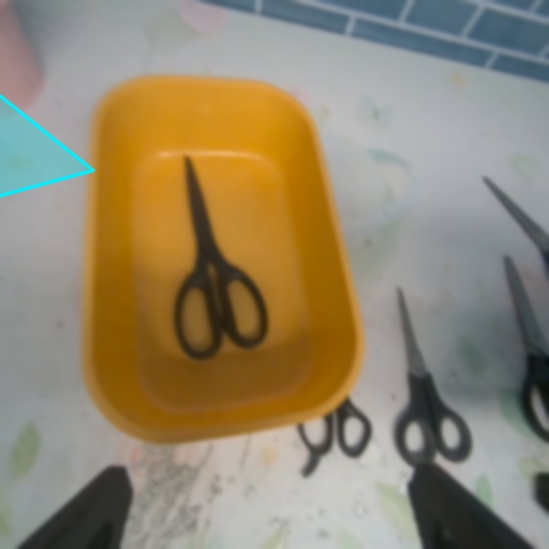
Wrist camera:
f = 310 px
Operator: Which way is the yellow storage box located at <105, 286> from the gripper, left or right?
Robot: left
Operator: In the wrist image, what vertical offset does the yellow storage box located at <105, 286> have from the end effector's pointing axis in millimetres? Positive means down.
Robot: -3
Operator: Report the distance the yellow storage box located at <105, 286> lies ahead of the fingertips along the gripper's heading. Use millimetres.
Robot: 109
